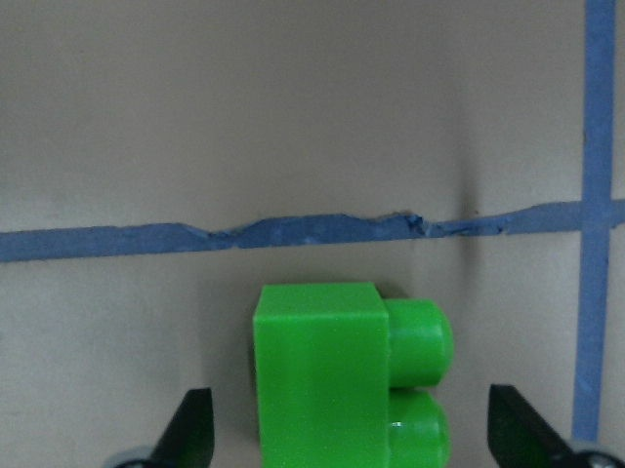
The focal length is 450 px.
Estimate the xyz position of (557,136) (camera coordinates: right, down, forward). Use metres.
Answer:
(0.080, -0.032, 0.149)

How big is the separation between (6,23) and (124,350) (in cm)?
11.3

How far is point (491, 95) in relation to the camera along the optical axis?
14.7 centimetres

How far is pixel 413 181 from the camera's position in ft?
0.495

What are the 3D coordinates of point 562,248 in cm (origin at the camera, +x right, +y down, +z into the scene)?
(8.5, 0.5, 15.5)

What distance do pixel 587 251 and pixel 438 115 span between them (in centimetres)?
7.0

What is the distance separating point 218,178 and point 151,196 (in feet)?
0.075

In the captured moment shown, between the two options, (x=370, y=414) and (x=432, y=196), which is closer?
(x=370, y=414)

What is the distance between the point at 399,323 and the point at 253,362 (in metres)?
0.057

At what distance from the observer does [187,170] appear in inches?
5.87

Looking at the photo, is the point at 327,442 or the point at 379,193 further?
the point at 379,193

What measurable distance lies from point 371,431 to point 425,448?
21 mm

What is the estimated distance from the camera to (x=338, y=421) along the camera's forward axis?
0.129 metres

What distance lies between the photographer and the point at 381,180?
0.494 ft

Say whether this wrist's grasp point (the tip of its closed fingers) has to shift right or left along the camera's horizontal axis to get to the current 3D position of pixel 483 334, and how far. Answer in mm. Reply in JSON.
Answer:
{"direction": "right", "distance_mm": 48}

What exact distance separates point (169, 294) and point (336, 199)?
66mm

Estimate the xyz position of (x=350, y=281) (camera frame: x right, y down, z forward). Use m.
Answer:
(0.012, 0.016, 0.157)

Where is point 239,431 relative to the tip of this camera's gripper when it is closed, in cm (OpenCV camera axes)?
(-3.9, 1.4, 0.5)

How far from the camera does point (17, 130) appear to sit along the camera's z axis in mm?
146

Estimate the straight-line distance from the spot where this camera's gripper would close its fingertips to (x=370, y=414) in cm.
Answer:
3.1

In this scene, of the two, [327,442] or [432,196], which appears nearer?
[327,442]

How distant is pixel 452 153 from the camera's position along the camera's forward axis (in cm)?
15.0

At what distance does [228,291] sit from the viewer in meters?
0.156

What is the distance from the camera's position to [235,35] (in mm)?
143
